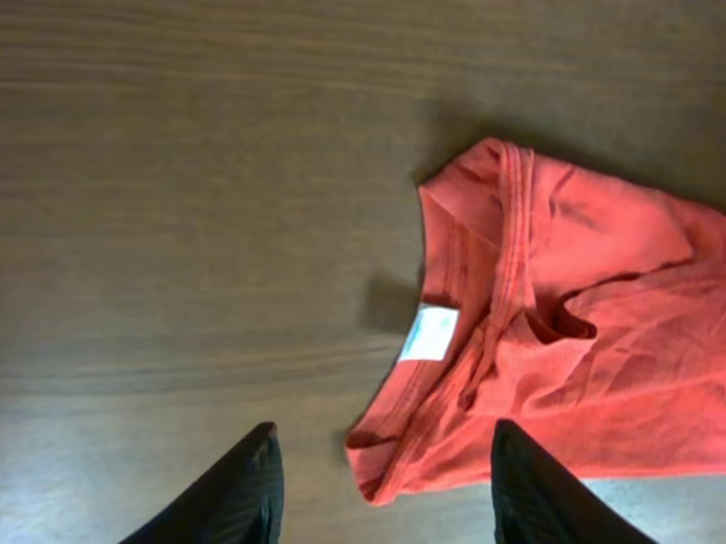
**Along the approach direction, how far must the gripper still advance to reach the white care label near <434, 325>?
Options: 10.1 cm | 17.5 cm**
17.5 cm

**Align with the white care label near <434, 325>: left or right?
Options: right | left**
right

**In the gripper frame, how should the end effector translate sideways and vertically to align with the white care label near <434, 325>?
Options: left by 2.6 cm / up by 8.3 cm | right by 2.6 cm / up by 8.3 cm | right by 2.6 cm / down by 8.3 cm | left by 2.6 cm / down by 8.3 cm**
right by 2.6 cm / down by 8.3 cm

